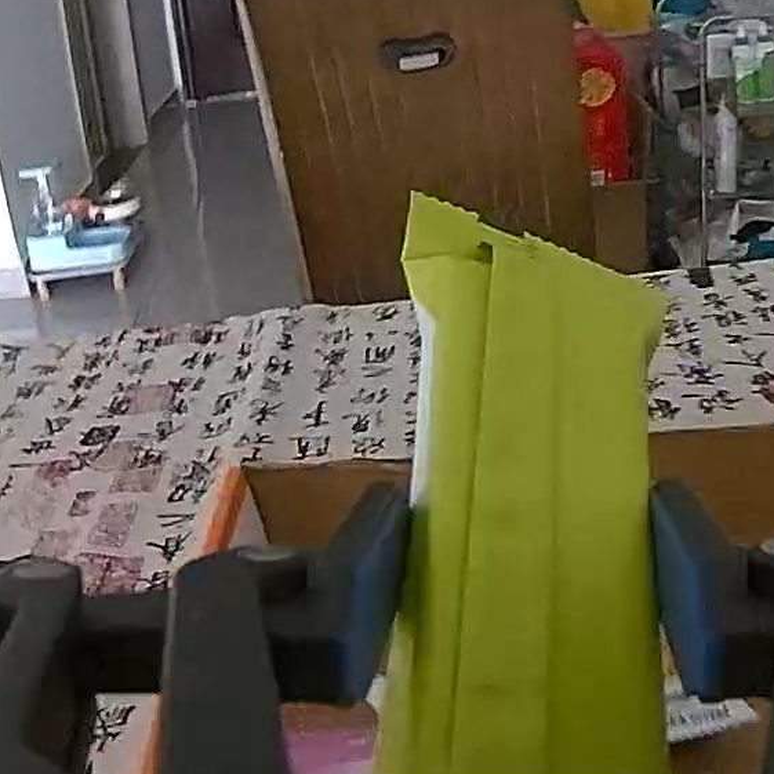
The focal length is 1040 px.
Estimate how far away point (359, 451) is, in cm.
51.7
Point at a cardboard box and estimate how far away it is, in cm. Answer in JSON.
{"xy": [407, 73], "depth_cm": 117.1}
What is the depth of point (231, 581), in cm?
9.3
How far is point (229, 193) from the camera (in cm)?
330.5
